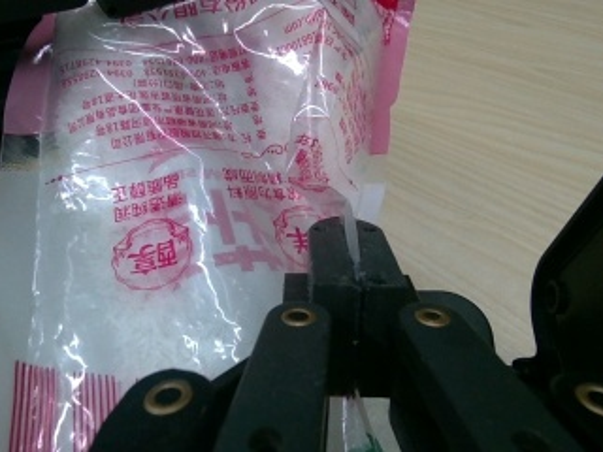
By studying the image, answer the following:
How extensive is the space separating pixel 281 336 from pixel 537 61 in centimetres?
37.0

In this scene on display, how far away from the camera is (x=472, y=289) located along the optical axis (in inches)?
9.21

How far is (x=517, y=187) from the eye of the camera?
26.8 cm

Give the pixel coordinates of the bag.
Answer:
(172, 189)

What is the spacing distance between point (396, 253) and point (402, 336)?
19.6 cm

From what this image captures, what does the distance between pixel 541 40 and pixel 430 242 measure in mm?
234

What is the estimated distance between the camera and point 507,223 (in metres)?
0.25

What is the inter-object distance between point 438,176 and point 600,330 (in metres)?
0.20

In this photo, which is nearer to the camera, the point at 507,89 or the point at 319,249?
the point at 319,249

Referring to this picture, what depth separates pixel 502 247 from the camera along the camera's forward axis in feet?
0.80

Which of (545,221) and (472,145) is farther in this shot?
(472,145)

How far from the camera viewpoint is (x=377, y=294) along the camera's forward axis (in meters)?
0.08

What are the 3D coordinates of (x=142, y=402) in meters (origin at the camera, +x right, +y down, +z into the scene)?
(-0.021, 0.024, 0.055)

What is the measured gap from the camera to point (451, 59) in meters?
0.36

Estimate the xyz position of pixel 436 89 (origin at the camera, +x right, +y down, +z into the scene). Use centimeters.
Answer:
(11.4, -11.6, 34.4)

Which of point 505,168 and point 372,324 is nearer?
point 372,324

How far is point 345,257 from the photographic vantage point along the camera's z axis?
0.301ft

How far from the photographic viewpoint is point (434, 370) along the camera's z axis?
0.189ft
